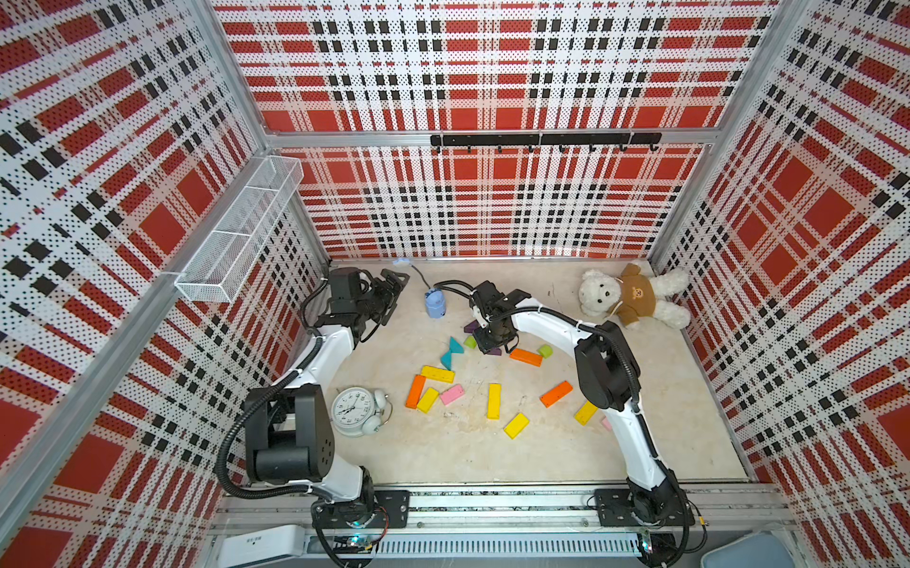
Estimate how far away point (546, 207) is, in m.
1.129
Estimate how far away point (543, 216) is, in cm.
116.0
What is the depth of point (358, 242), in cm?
122.1
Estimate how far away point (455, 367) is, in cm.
97.9
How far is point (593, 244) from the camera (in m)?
1.246
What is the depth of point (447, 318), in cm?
108.0
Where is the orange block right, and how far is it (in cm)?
(551, 396), 90.8 cm
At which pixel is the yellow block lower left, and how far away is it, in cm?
(430, 396), 90.9 cm
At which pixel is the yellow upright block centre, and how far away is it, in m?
(495, 412), 0.881 m
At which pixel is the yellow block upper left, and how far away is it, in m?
(444, 376), 0.942 m
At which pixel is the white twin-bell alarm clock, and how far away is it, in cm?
(359, 412), 84.7 cm
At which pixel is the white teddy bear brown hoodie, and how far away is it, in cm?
(602, 295), 103.0 cm
